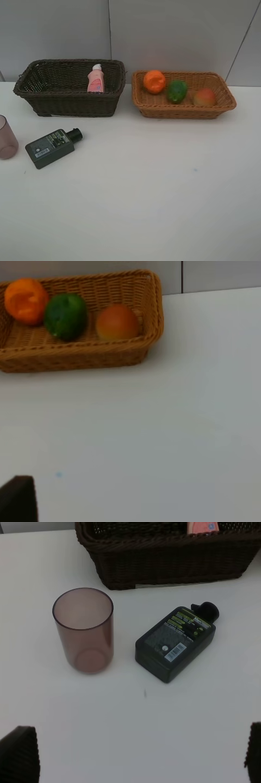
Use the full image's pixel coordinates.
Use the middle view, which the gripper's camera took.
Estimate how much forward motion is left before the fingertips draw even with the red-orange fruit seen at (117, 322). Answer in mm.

Close to 429 millimetres.

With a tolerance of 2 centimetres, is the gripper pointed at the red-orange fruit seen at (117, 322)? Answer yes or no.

no

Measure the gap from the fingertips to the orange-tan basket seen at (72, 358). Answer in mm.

Estimated at 409 millimetres.

